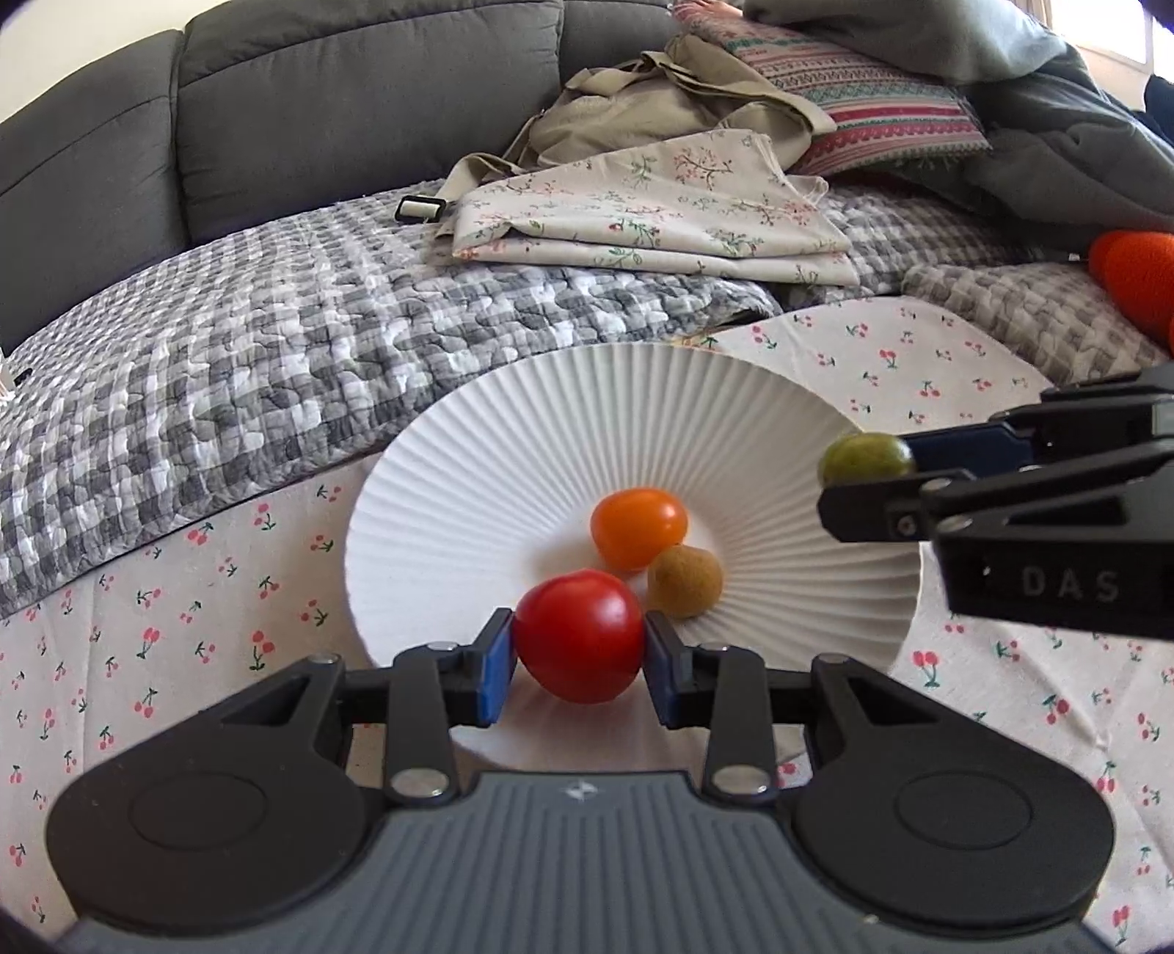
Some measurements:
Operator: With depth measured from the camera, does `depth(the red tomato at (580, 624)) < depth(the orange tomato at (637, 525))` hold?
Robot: yes
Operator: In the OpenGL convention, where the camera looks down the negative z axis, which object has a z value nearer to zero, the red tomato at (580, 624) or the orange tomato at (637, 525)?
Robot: the red tomato
